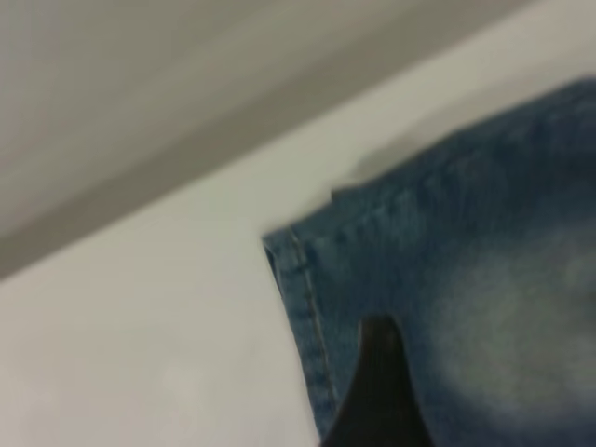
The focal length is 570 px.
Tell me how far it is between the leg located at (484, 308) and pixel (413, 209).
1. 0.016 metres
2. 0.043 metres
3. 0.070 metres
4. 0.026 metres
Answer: 3. 0.070 metres
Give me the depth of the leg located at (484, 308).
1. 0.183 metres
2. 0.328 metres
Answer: 2. 0.328 metres
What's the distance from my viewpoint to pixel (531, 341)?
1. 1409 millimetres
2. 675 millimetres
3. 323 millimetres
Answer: 3. 323 millimetres
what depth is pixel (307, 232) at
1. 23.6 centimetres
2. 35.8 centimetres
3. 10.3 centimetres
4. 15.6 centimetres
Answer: 2. 35.8 centimetres
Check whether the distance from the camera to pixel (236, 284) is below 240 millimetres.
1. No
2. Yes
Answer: 1. No
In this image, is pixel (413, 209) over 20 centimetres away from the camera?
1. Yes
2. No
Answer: 1. Yes
